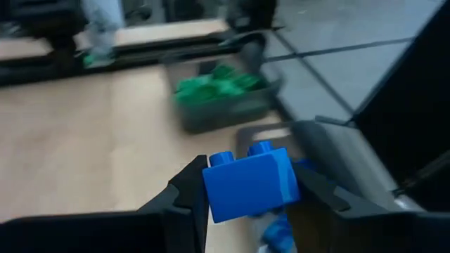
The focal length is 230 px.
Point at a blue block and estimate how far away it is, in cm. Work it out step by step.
Position in the image: (250, 183)
Edges: (206, 191), (292, 169)
Apparent size = √((292 − 206)² + (191 − 169)²) = 89 px
Actual size ≈ 3.1 cm
Distance = focal length × actual size / apparent size = 230 × 3.1 / 89 = 8.0 cm
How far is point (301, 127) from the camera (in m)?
0.335
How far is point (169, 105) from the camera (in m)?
0.439
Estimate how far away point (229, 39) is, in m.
0.569
